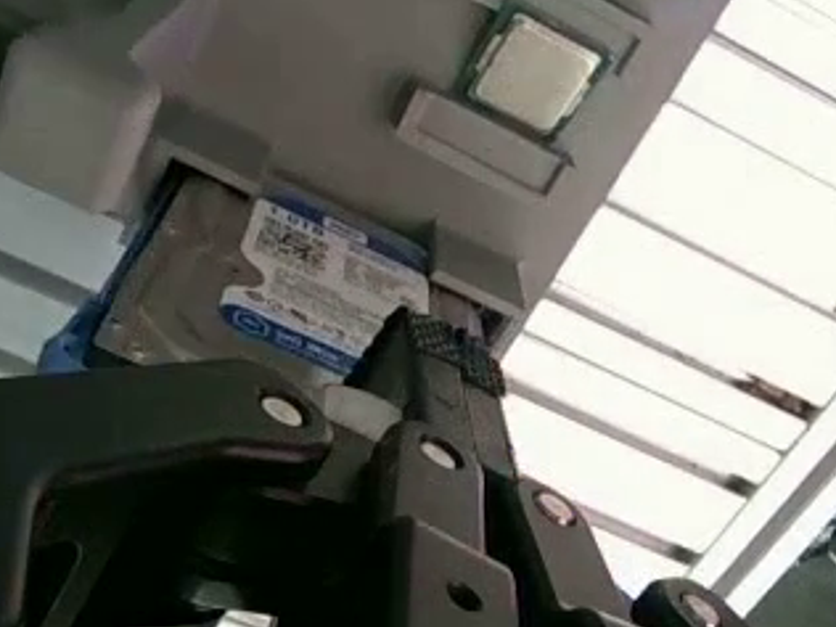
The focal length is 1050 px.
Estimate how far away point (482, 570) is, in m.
0.100
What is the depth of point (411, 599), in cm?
8.9
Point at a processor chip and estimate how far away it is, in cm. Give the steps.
Pixel: (533, 78)
Edges: (485, 50), (581, 100)
Apparent size = sqrt((581 - 485)**2 + (100 - 50)**2) = 108 px
True size ~ 3.4 cm
Distance = focal length * true size / apparent size = 1050 * 3.4 / 108 = 33.1 cm
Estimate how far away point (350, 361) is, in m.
0.269
